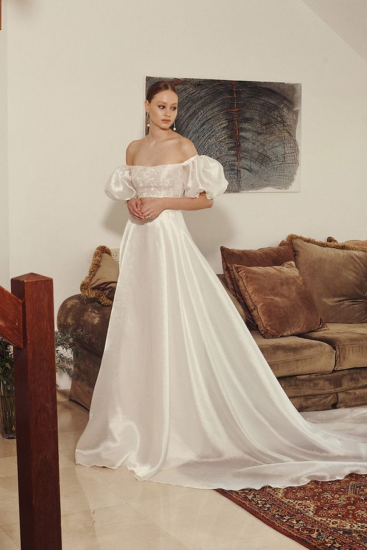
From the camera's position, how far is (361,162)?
18.0ft

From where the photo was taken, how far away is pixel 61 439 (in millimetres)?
3812

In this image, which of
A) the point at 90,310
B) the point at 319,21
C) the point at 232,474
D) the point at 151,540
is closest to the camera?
the point at 151,540

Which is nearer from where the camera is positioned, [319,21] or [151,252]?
[151,252]

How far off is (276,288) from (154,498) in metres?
1.73

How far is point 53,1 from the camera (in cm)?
449

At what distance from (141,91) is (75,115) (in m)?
0.47

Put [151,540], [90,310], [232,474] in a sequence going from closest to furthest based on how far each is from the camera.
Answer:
[151,540]
[232,474]
[90,310]

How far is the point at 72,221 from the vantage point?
4.67m

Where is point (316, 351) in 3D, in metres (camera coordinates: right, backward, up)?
(0.75, -4.11, -0.43)

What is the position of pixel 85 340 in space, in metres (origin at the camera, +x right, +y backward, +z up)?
(-0.56, -4.17, -0.38)

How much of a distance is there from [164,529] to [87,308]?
1.80 meters

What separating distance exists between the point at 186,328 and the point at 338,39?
2.99 metres

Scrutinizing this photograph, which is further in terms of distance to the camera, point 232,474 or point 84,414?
point 84,414

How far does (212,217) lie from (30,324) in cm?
376

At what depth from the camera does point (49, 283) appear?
1347 mm

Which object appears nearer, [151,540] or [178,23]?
[151,540]

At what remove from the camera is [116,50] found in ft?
15.3

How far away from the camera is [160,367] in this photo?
3.35 meters

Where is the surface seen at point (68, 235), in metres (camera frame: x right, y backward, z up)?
(-0.74, -4.67, 0.25)

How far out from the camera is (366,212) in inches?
218

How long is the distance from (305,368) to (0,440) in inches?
67.1

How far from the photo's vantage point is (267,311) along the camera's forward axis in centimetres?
428
